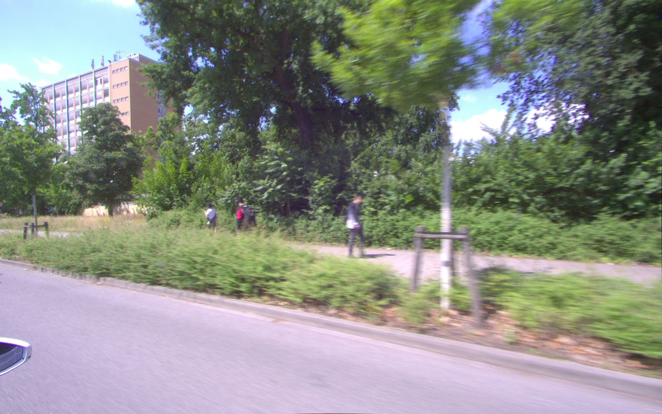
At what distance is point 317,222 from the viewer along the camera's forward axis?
1245 cm

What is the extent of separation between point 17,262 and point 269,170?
9122 millimetres

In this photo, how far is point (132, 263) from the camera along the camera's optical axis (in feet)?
22.7

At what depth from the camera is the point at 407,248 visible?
34.5 ft

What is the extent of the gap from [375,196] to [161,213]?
1632 cm

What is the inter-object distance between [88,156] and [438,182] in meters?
32.2

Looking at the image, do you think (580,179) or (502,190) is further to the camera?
(502,190)

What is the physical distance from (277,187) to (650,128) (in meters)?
11.9

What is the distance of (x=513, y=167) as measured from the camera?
10.4m

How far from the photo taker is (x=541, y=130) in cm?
1108

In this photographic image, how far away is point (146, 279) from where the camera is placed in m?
6.77

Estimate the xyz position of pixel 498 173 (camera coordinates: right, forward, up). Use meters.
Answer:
(5.62, 11.42, 1.29)

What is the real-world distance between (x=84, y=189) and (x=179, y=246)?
30.8 meters

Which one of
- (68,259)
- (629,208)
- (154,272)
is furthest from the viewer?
(629,208)

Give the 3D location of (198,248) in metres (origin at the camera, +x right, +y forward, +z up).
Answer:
(-2.43, 6.18, -0.62)

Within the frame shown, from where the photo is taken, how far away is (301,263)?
575cm

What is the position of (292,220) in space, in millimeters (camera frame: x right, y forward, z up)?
(-1544, 13359, -265)

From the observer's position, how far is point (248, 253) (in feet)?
19.0

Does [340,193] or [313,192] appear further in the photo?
[313,192]

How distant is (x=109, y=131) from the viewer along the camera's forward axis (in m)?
31.9

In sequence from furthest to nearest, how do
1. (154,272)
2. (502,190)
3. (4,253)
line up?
(4,253)
(502,190)
(154,272)

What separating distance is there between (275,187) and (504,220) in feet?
29.5

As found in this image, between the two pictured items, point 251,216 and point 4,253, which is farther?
point 4,253
